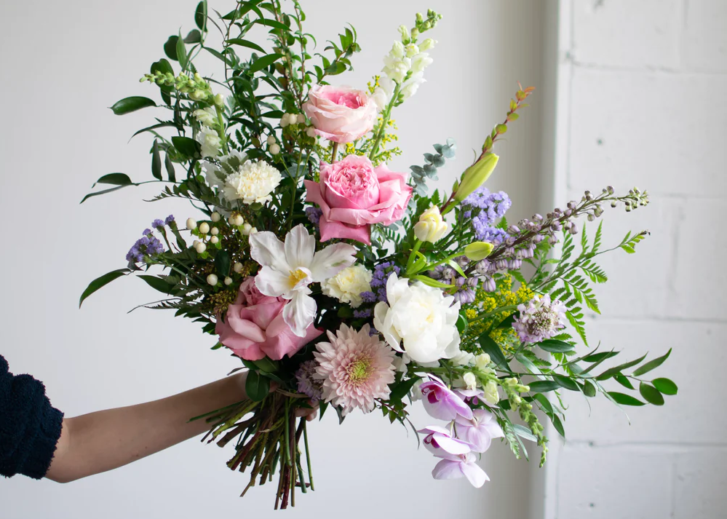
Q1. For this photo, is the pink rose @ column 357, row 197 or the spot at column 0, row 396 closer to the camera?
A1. pink rose @ column 357, row 197

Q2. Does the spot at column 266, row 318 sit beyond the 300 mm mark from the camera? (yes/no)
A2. Yes

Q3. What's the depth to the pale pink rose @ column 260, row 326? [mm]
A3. 741

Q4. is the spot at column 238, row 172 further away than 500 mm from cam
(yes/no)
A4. Yes

